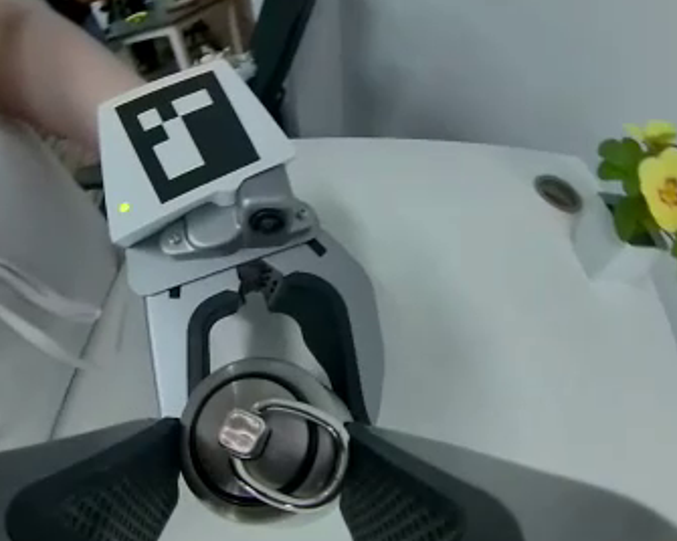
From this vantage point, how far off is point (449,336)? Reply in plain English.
From the viewpoint of this photo, point (449,336) is 0.255 meters away.
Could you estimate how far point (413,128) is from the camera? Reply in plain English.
From where the picture was taken, point (413,128) is about 0.876 meters away.
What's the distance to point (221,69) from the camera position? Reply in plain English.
Along the camera's viewing axis, point (221,69) is 0.129 meters out.
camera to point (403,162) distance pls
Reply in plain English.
In camera coordinates, point (403,162) has a depth of 0.391 meters.
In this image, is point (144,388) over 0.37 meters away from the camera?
No
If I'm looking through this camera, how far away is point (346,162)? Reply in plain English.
The distance from the camera to point (346,162) comes out to 0.390 meters.
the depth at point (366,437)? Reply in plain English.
The camera is separated from point (366,437) by 0.082 meters.
